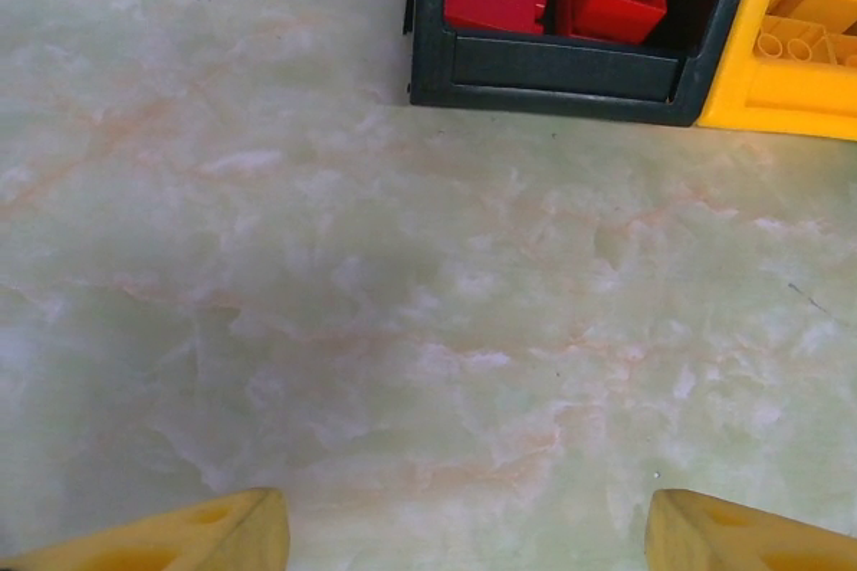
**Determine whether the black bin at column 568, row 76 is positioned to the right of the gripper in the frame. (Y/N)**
Y

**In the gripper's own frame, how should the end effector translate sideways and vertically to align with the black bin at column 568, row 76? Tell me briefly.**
You'd move 3.8 centimetres right and 4.3 centimetres up.

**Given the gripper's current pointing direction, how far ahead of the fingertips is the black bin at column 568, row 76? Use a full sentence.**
Depth-wise, along the approach, the black bin at column 568, row 76 lies in front of the fingers by 16.7 centimetres.

